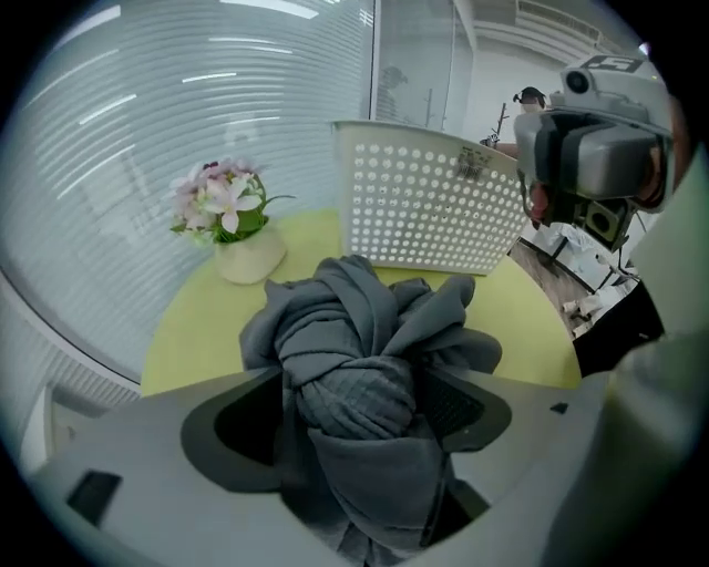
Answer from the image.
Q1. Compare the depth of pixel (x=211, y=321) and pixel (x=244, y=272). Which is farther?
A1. My answer is pixel (x=244, y=272).

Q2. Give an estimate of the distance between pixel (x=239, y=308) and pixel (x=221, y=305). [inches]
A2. I'd say 1.4 inches.

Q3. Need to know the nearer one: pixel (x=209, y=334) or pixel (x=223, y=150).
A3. Pixel (x=209, y=334).

